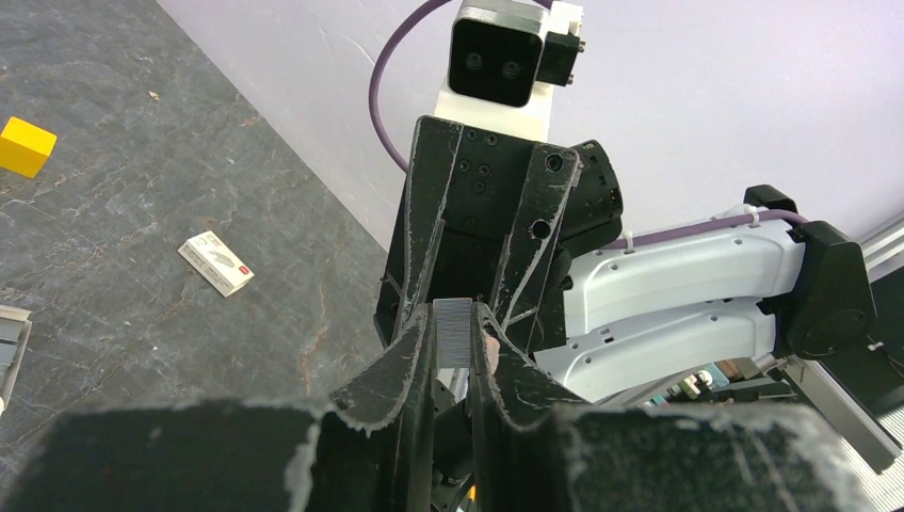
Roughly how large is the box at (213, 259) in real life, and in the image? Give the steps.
Actual size: about 5.6 cm
Edges: (192, 238), (241, 287)
Size in the image = sqrt((241 - 192)^2 + (287 - 238)^2) = 69 px
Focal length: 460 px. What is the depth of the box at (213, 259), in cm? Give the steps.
Distance = focal length * actual size / size in the image = 460 * 5.6 / 69 = 37.3 cm
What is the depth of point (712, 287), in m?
0.352
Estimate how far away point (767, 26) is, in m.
0.567
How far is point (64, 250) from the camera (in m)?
0.305
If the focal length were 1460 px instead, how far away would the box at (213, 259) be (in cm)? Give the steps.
Distance = focal length * actual size / size in the image = 1460 * 5.6 / 69 = 118.5 cm
